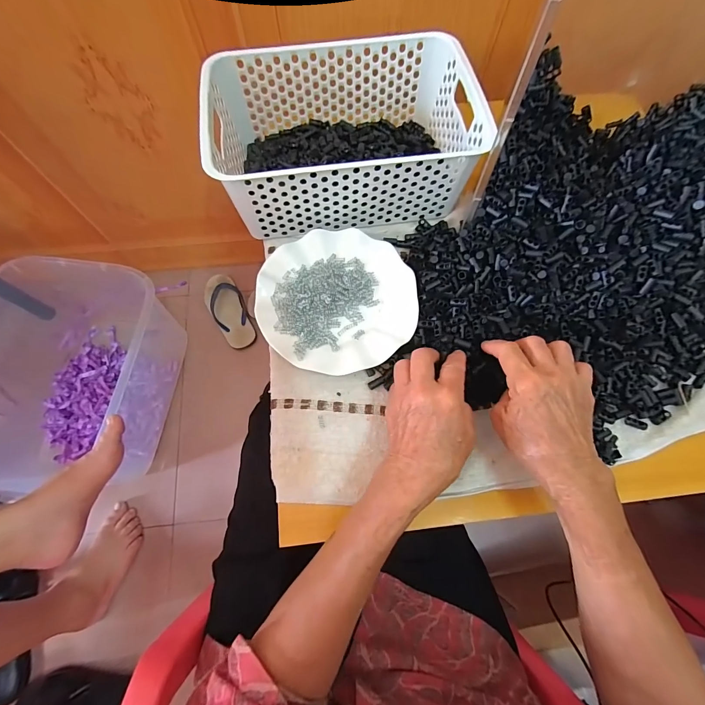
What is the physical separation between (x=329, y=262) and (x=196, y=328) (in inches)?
24.52

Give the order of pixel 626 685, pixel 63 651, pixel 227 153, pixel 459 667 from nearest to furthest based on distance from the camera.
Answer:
pixel 626 685
pixel 459 667
pixel 227 153
pixel 63 651

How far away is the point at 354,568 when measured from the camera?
27.0 cm

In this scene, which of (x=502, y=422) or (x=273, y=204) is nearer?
(x=502, y=422)

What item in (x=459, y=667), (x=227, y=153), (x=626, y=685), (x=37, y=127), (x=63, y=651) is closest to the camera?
(x=626, y=685)

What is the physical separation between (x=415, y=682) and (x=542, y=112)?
617mm

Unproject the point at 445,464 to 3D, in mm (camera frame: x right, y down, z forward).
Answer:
(77, 93, 282)

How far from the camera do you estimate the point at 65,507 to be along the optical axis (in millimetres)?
487

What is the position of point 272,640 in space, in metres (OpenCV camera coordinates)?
(-0.063, 0.227, 0.265)

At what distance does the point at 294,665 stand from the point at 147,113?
785mm

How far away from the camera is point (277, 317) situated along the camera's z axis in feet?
1.276

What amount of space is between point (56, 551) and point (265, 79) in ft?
2.296

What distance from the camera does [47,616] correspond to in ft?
1.969

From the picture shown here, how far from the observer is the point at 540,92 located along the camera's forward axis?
14.82 inches

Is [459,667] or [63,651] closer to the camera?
[459,667]

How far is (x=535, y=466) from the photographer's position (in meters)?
0.278

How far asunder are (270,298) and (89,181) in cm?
59.6

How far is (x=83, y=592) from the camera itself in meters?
0.655

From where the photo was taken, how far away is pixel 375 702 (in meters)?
0.302

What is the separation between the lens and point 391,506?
0.899 feet

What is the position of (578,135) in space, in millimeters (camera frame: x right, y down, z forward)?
(276, -265, 419)

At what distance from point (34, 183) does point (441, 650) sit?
1.020 m

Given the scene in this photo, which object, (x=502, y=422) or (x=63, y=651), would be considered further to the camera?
(x=63, y=651)
